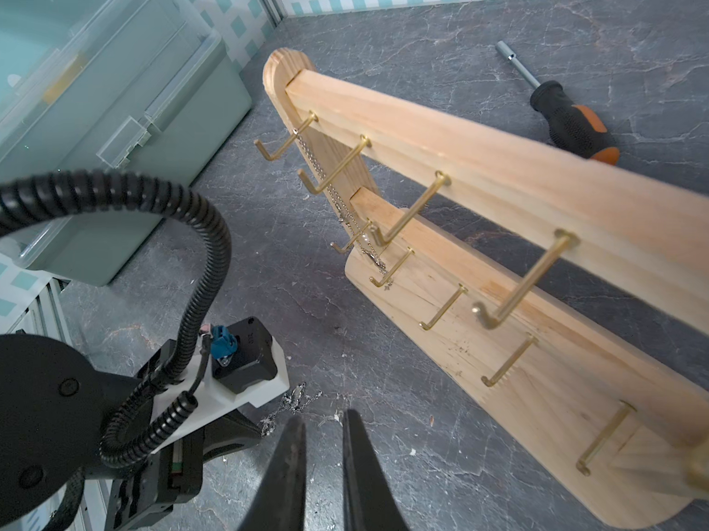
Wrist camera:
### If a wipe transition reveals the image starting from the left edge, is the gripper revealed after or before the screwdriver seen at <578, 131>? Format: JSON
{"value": "before"}

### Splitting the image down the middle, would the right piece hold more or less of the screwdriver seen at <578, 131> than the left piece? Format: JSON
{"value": "more"}

